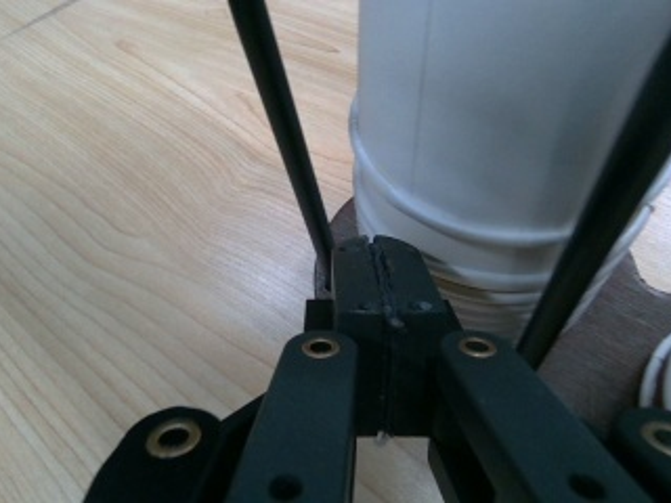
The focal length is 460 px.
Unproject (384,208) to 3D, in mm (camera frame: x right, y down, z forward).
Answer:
(10, -9, 92)

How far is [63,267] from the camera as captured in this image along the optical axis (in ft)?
0.646

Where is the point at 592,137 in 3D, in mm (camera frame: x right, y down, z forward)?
(42, -19, 74)

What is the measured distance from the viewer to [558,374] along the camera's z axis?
13.4cm

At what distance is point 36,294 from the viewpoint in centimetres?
19.1

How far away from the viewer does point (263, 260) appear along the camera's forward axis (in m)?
0.186

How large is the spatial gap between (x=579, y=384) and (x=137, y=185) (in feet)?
0.663

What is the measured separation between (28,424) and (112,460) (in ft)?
0.458

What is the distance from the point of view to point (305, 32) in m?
0.279

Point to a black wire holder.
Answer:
[279,124]

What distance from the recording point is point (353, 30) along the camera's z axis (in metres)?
0.273

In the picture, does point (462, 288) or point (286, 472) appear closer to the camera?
point (286, 472)

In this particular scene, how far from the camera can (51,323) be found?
0.181 meters

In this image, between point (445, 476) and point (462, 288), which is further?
point (462, 288)

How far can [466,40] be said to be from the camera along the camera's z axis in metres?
0.069

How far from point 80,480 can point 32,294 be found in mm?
85

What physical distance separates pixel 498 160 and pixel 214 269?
5.23 inches

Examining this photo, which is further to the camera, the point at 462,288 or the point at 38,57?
the point at 38,57
